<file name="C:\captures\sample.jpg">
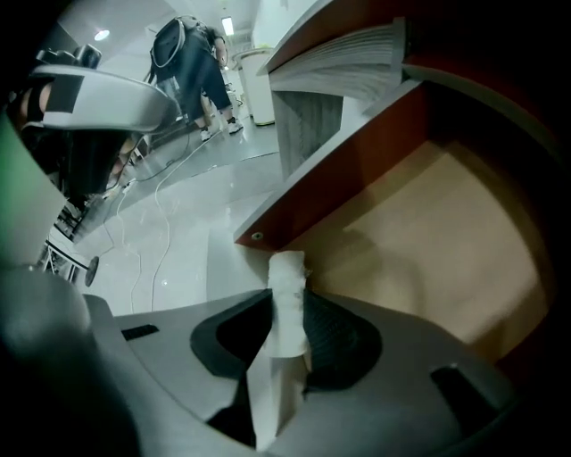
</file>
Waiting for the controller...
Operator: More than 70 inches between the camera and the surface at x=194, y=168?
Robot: no
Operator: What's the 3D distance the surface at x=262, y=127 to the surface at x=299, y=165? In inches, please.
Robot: About 32.1 inches, straight-line.
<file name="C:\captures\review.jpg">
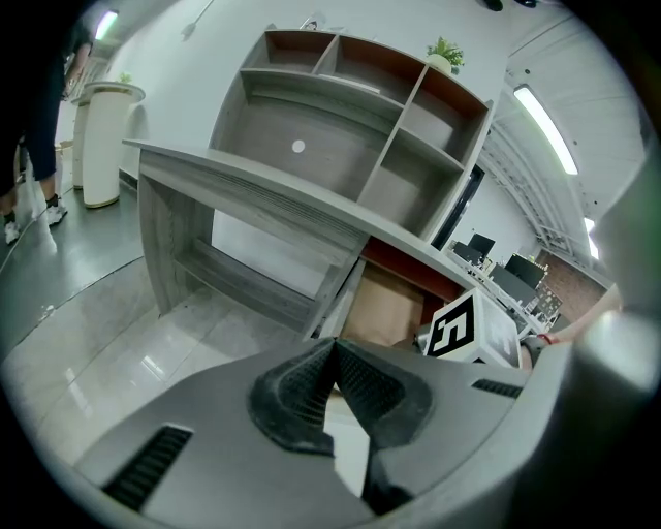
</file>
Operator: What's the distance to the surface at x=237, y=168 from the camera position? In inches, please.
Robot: 6.0 inches, roughly.
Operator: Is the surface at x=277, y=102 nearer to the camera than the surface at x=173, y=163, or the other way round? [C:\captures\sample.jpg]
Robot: The closer one is the surface at x=277, y=102.
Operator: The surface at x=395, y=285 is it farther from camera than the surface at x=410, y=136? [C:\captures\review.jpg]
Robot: no
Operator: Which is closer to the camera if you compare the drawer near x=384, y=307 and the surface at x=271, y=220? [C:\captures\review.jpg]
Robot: That would be the surface at x=271, y=220.
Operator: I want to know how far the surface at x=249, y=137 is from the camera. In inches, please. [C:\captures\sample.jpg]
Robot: Close to 38.5 inches.
